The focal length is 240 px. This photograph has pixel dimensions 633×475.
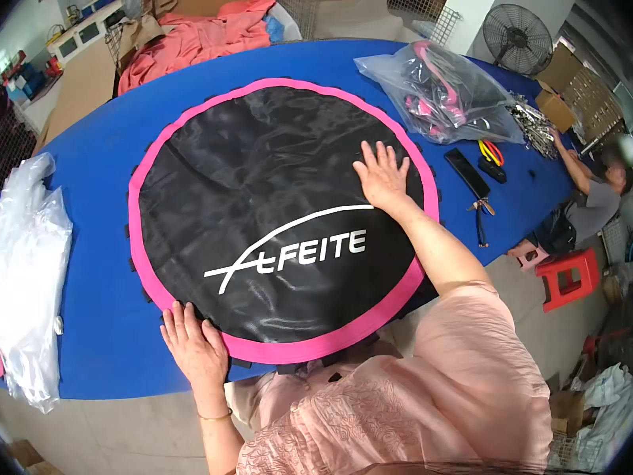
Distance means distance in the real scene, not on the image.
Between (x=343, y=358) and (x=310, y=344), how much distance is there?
97mm

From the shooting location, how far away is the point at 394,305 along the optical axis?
425 millimetres

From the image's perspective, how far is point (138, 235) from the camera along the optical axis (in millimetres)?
425

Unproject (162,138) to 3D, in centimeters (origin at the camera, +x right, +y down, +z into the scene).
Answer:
(-41.1, -26.5, 51.7)

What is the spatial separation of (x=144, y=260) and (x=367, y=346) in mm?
533

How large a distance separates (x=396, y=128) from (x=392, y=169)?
0.177 m

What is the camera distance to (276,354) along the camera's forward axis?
38.6cm

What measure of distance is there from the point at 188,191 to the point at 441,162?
63.7cm

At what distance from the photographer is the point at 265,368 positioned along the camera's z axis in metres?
0.381

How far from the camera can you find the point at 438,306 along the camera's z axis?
1.028 feet

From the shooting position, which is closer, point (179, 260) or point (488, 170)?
point (179, 260)

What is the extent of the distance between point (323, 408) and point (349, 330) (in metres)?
0.189

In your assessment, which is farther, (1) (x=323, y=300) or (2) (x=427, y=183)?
(2) (x=427, y=183)

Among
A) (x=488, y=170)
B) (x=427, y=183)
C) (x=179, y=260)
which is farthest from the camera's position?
(x=488, y=170)

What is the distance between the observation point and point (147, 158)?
485mm

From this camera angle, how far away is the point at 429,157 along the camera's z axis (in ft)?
1.919

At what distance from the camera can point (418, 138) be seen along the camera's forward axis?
2.031 ft

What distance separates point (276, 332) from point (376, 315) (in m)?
0.183

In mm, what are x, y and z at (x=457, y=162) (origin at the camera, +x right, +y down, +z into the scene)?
(487, -259, 713)

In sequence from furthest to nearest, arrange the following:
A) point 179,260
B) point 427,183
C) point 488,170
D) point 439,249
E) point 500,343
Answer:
point 488,170 → point 427,183 → point 179,260 → point 439,249 → point 500,343

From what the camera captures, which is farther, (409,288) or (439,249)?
(409,288)

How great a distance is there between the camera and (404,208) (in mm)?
440

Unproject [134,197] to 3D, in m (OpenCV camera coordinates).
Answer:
(-0.411, -0.089, 0.434)
